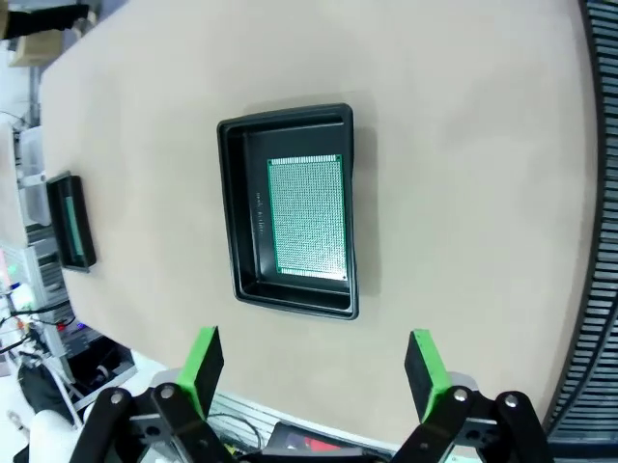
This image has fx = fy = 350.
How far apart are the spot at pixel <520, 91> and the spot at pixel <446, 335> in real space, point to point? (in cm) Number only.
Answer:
22.6
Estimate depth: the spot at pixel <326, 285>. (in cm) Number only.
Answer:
34.5
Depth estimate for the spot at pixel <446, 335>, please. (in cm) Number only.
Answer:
30.1
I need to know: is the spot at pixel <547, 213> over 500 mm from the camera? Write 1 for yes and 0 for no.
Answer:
0
